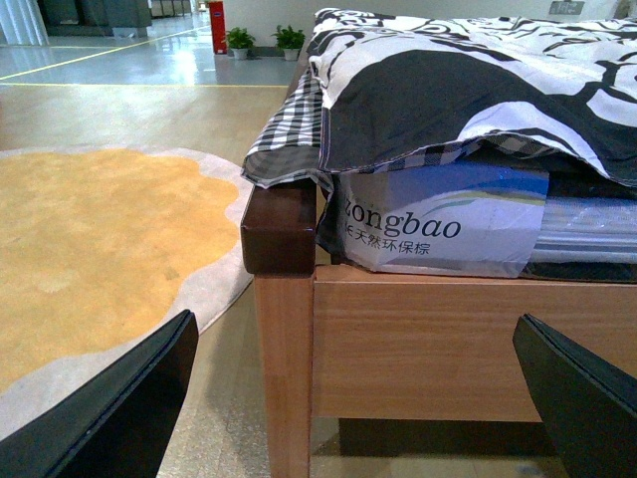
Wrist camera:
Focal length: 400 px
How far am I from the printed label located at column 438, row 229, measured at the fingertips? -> 16.0 centimeters
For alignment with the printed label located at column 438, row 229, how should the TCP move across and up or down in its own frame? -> right 6.5 centimeters, then down 4.5 centimeters
